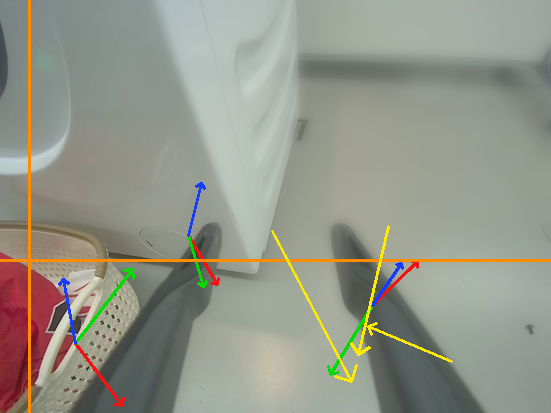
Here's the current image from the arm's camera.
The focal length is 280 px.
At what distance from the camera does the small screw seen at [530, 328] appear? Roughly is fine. about 41 centimetres
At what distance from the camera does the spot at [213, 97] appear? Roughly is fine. about 25 centimetres
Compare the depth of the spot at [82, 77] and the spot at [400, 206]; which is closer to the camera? the spot at [82, 77]
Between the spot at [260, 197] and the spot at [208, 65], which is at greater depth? the spot at [260, 197]
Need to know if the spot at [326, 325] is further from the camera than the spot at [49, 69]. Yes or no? yes
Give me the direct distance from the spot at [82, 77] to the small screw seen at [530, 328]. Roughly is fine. about 63 centimetres
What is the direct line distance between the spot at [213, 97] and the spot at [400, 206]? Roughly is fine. about 45 centimetres
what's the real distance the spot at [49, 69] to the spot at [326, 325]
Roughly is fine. about 45 centimetres
